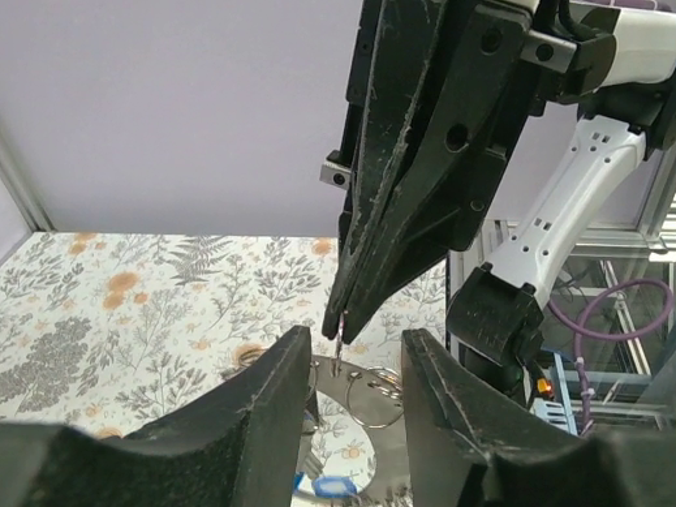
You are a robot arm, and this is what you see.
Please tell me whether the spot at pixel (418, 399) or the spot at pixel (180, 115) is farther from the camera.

spot at pixel (180, 115)

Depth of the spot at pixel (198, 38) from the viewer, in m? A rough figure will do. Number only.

0.70

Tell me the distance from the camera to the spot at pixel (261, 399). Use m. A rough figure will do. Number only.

0.09

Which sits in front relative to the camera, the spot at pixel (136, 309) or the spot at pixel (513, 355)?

spot at pixel (513, 355)

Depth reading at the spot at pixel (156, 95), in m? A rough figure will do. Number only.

0.76

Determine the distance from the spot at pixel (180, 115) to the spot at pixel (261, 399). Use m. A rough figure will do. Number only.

0.76

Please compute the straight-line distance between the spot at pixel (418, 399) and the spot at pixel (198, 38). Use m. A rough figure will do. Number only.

0.71

